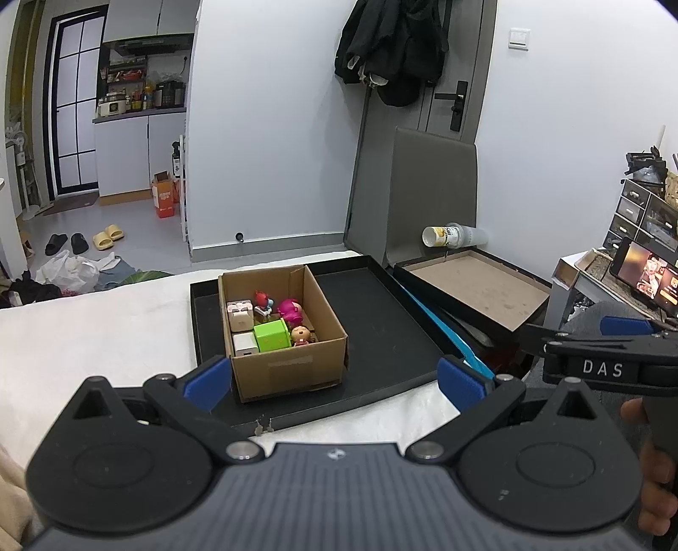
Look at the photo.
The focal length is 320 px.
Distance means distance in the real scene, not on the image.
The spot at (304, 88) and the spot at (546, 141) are 1.16 m apart.
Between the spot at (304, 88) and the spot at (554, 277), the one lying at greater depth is the spot at (304, 88).
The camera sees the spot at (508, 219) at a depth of 0.95 m.
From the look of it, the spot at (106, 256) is 1.48 m from the camera.
